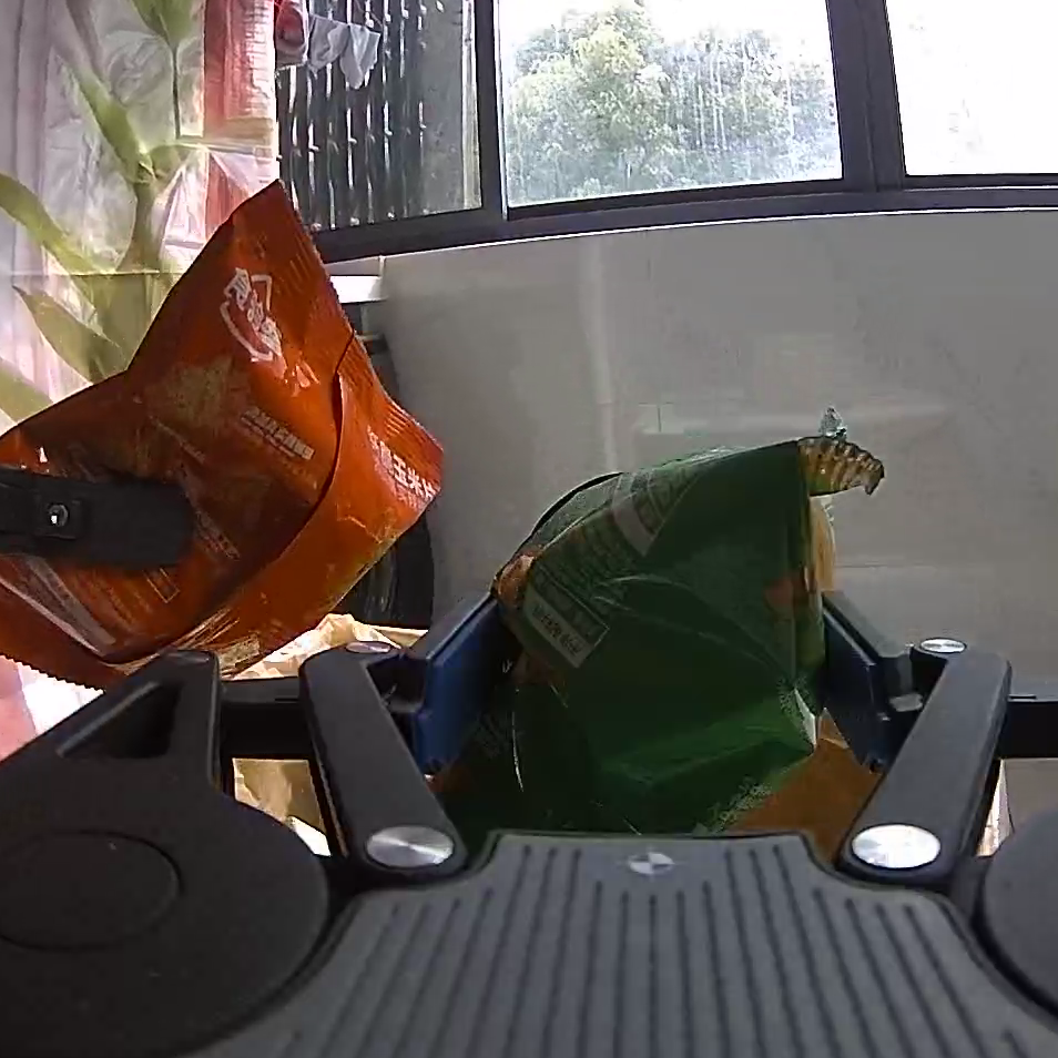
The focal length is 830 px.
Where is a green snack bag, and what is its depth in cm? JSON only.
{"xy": [691, 618], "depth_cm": 11.0}
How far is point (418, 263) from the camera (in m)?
1.502
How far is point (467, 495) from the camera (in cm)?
153.1
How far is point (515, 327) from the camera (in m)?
1.474
